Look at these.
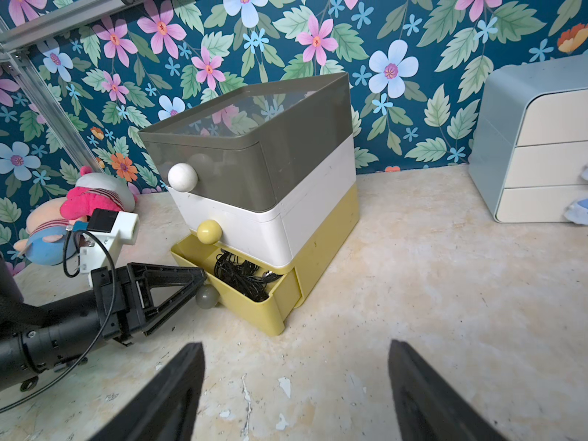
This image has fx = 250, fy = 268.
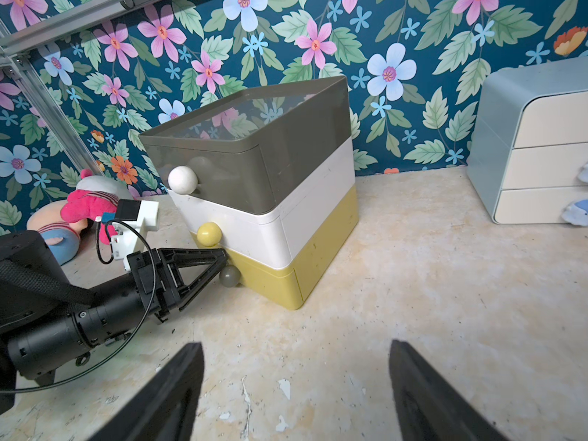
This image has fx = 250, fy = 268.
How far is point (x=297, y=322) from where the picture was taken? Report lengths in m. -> 0.308 m
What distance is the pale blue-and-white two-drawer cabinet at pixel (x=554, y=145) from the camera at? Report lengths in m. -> 0.291 m
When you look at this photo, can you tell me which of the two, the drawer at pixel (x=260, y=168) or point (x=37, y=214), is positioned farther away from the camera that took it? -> Point (x=37, y=214)
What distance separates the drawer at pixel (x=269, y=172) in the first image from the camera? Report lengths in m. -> 0.220 m
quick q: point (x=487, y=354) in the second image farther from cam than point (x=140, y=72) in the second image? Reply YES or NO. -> NO
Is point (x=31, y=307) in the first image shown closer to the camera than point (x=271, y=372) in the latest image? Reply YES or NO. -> YES
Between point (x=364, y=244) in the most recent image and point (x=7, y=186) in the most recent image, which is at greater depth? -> Point (x=7, y=186) in the most recent image
